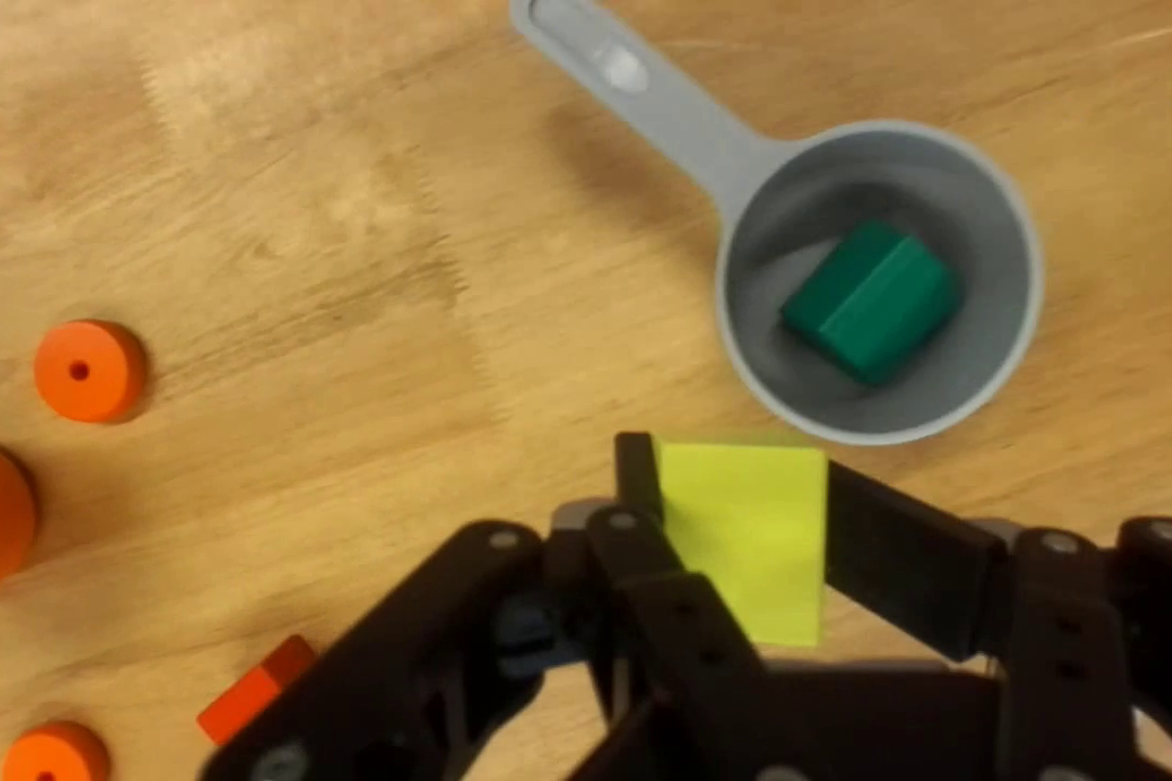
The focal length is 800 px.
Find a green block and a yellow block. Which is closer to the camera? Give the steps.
Green block: pixel (870, 304), depth: about 23.8 cm
Yellow block: pixel (744, 538), depth: about 15.0 cm
Depths: 15.0 < 23.8
Answer: yellow block
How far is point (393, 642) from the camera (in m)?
0.097
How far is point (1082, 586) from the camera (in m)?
0.108
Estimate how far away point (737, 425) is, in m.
0.279
